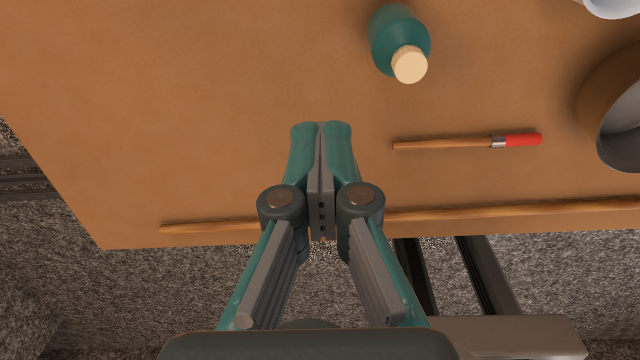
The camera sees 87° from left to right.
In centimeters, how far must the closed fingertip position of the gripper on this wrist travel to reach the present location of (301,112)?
41.1

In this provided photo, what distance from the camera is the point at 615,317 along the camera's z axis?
7.566 ft

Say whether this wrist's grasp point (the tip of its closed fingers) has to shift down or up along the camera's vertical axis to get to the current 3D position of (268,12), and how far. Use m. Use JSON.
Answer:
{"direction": "up", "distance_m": 0.214}

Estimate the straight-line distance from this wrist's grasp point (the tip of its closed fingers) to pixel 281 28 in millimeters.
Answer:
380

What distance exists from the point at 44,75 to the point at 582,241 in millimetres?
2327

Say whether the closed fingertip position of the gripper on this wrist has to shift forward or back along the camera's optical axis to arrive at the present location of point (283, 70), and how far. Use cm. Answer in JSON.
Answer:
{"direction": "forward", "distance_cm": 35.6}

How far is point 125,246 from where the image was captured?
74.6 cm

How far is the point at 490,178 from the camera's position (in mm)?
607

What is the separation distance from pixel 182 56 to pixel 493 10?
0.425 metres

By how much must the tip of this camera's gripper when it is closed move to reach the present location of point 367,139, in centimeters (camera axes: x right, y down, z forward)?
(7.8, -6.1, 42.6)

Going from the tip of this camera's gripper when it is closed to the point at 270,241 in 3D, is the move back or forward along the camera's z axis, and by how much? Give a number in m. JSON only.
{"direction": "back", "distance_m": 0.046}

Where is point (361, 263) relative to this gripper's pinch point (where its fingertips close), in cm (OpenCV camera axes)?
(1.0, 2.9, -4.7)

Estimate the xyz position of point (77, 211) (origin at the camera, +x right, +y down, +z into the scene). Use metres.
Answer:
(-0.489, 0.063, 0.682)

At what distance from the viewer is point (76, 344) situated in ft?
8.933

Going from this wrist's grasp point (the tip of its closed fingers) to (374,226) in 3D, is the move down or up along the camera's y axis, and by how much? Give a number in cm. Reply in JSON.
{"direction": "down", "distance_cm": 1.9}

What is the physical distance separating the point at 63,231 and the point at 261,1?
6.710 feet

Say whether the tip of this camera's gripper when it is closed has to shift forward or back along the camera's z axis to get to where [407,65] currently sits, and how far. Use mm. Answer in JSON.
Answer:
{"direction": "forward", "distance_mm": 206}

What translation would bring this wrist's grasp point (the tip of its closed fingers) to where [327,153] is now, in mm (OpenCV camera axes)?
(2, -3, -16)

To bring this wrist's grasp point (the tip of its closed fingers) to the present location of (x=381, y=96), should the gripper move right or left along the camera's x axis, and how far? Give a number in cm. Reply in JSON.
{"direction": "right", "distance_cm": 9.3}

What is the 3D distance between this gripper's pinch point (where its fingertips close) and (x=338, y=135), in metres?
0.014
